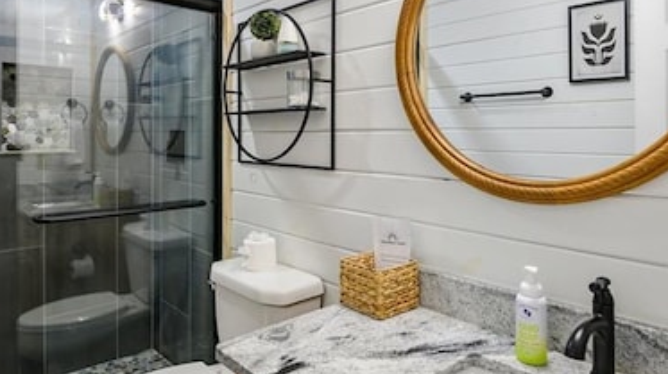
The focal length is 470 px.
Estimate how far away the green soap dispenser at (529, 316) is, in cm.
89.4
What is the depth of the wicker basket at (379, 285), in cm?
117.6
